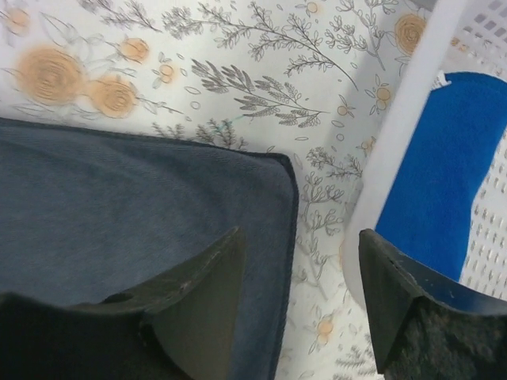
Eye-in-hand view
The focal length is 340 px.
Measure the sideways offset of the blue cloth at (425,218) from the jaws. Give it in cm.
right: 8.0
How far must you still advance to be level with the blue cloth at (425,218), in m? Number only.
0.049
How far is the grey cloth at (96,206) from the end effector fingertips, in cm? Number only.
16.7
